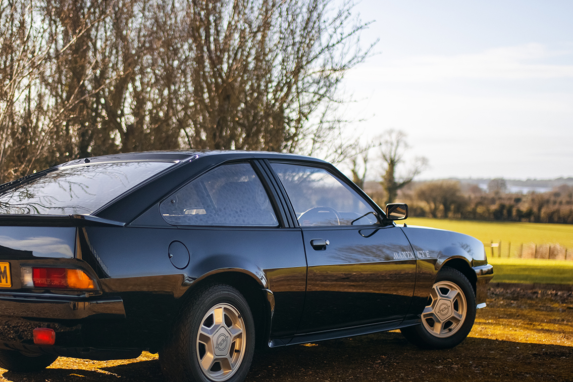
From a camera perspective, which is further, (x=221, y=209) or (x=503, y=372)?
(x=503, y=372)

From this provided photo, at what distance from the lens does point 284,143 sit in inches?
621

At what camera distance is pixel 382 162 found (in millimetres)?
52455

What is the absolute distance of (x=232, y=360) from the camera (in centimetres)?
444

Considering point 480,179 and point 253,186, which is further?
point 480,179

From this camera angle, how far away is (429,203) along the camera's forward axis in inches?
2408

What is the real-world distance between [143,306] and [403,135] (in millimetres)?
54390

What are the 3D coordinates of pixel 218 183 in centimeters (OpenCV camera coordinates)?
(-44, -5, 472)

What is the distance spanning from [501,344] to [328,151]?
9789mm

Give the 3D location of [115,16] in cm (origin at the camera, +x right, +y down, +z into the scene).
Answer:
(-383, -388, 1639)

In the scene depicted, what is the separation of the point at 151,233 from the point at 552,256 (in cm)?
2779

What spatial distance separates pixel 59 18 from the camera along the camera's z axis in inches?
450

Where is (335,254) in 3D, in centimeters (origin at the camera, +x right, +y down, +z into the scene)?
(35, 45, 518)

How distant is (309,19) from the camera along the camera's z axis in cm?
1543

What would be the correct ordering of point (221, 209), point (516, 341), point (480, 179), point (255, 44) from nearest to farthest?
point (221, 209)
point (516, 341)
point (255, 44)
point (480, 179)

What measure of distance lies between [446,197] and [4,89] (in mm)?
55657

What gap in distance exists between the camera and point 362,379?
5106 millimetres

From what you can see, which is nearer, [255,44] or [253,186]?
[253,186]

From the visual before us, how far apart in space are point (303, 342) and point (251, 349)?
504 mm

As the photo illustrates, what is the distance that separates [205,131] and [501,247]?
2706cm

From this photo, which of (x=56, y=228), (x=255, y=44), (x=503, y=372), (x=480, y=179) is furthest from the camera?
(x=480, y=179)

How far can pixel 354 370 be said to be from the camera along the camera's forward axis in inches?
214

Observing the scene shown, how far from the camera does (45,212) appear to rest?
13.4 ft
